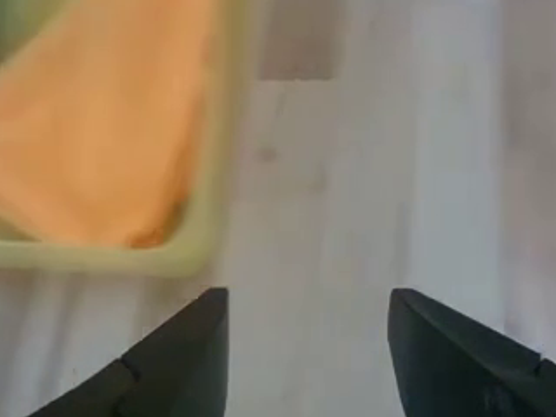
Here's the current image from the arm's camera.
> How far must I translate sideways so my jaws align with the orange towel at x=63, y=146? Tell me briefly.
Should be 11.1cm left.
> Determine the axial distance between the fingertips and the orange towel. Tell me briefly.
Close to 18.8cm.
